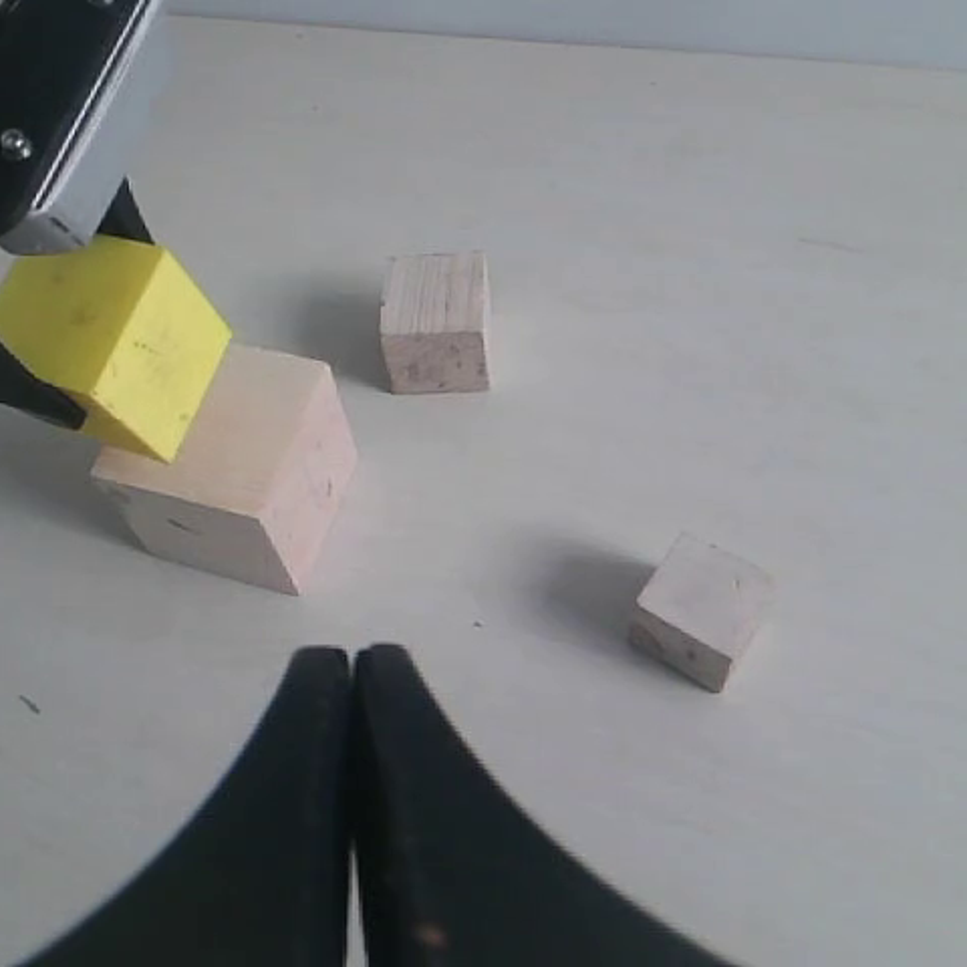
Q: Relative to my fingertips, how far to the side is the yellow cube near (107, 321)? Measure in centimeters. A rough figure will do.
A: left: 7
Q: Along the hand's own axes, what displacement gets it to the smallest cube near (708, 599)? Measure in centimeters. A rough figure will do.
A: right: 14, down: 11, forward: 23
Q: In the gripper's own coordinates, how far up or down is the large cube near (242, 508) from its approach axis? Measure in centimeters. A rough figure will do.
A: down: 9
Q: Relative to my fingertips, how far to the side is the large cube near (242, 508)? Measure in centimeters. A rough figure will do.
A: left: 4
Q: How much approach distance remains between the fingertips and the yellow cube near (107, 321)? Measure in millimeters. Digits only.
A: 218
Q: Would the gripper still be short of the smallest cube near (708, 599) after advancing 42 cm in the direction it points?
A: No
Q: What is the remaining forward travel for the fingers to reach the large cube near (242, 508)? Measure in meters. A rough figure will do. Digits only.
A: 0.26
